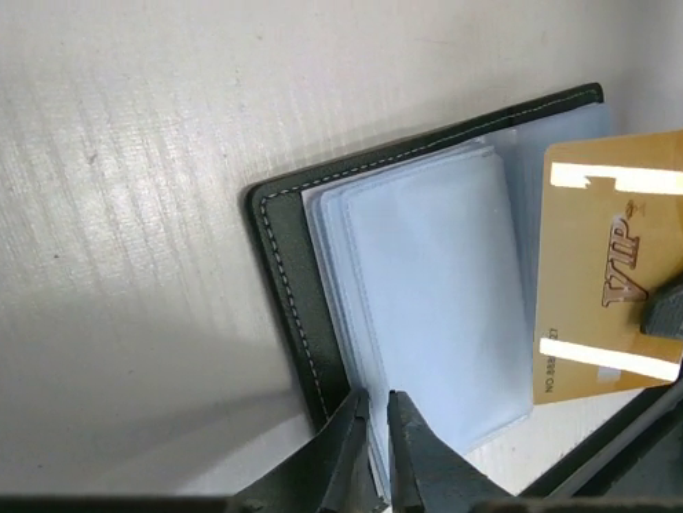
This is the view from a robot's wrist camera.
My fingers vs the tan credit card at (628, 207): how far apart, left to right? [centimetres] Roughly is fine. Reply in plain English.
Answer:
Laterally, the tan credit card at (628, 207) lies away from the gripper tips by 7 centimetres to the right.
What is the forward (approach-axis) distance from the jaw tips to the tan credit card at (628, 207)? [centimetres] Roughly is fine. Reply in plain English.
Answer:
Ignoring sideways offset, the tan credit card at (628, 207) is ahead of the fingertips along the gripper's axis by 4 centimetres.
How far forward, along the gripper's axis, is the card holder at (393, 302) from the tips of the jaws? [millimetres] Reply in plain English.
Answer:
To be level with the card holder at (393, 302), the gripper must still advance 16 millimetres.
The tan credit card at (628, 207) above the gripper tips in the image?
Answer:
Yes.
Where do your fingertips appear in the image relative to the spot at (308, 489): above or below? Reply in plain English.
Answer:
The fingertips appear above the spot at (308, 489) in the image.
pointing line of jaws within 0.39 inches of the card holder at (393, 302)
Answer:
No.
